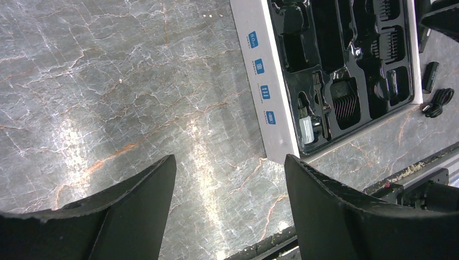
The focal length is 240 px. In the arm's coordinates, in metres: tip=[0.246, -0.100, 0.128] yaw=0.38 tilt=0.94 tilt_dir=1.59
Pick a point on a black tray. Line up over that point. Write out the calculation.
Black tray: at (343, 37)
Spot straight below the gripper: (183, 145)
Error right in the image ≈ 0.188 m
Error up in the image ≈ 0.132 m
Image right, in the arm's axes = (cos(yaw), sin(yaw)) = (cos(0.38), sin(0.38)) = (0.929, 0.371)
Image up, in the arm's axes = (-sin(yaw), cos(yaw)) = (-0.371, 0.929)
Move = error right × image right + error up × image up = 0.188 × (0.929, 0.371) + 0.132 × (-0.371, 0.929) = (0.126, 0.192) m
New position = tip + move = (0.246, -0.100) + (0.126, 0.192) = (0.372, 0.092) m
Distance to move = √(0.126² + 0.192²) = 0.230 m
Lined up to begin with (within 0.02 m)? 0.230 ≥ 0.02, so no
